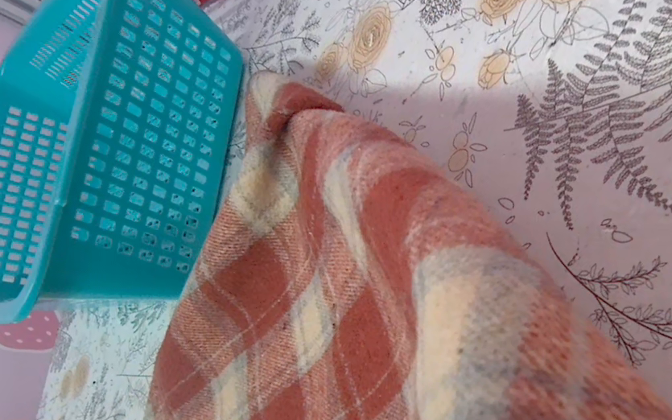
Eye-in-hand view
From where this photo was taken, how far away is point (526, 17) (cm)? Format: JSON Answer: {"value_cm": 25.9}
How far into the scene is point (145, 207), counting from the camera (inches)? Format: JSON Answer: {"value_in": 16.5}
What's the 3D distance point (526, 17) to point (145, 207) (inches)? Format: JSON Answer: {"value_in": 11.0}
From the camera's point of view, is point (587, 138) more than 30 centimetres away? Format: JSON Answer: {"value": false}
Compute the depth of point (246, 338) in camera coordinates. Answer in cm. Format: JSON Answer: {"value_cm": 35.9}
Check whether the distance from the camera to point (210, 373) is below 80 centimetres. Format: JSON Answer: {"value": true}
